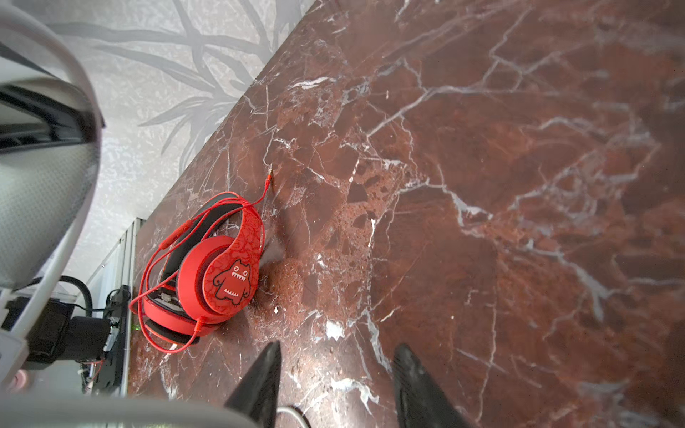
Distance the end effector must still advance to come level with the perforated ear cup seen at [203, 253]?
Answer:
Approximately 140 millimetres.
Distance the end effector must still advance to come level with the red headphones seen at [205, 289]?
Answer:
Approximately 115 millimetres.
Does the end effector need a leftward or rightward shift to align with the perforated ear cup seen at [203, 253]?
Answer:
Left.
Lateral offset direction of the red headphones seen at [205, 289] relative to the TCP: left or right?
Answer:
Left.
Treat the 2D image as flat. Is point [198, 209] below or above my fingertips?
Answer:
Above.
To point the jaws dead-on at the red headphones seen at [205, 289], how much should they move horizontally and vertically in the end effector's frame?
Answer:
Left: 119 millimetres and down: 74 millimetres.
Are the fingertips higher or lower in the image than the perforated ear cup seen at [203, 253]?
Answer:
Lower.
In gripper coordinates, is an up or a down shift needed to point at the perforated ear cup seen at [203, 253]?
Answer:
Down.
